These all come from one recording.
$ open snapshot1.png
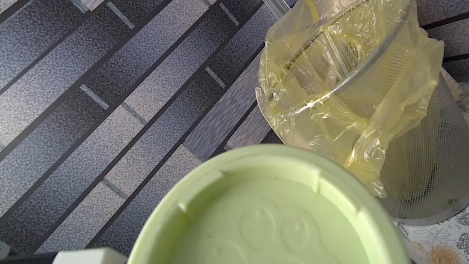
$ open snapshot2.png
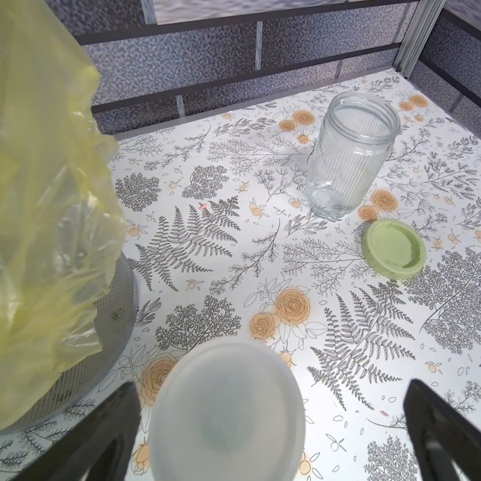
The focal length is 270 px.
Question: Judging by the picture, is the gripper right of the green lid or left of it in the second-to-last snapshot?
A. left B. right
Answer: A

